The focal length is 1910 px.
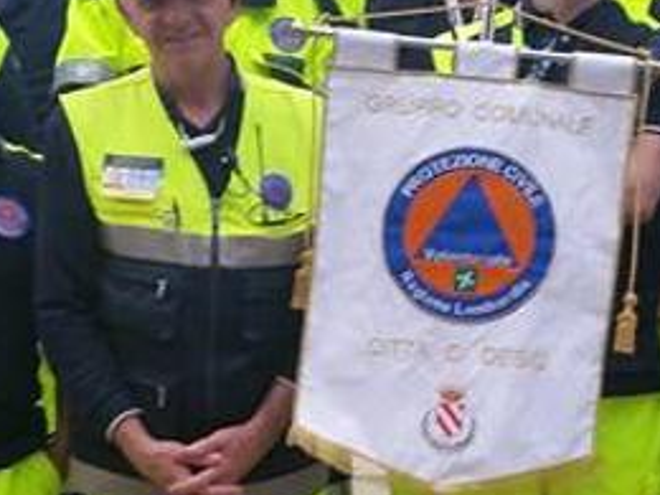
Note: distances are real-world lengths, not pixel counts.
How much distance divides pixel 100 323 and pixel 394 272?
68cm

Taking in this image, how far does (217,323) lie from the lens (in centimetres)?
400

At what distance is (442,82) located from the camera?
372 cm

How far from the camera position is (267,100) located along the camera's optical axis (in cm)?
413

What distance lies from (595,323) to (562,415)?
0.19 meters

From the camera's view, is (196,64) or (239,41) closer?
(196,64)

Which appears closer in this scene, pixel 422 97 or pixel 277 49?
pixel 422 97

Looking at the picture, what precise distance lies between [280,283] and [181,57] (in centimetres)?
52

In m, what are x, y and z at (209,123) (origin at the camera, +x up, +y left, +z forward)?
(0.26, 0.25, 4.07)

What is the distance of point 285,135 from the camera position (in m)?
4.09

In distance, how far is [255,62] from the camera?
4915 mm

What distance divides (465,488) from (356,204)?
1.96ft

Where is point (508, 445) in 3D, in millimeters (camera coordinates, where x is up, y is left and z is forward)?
(-388, -352, 3746)

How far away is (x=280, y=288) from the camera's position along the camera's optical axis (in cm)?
403

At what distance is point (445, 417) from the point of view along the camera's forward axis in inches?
148

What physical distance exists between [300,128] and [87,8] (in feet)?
3.81

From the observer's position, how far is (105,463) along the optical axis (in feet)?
13.4

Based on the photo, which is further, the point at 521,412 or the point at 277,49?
the point at 277,49

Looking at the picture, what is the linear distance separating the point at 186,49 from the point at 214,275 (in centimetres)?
48

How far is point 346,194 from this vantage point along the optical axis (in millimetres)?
3777

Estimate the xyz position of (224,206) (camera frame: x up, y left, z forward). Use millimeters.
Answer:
(85, 216, 4011)
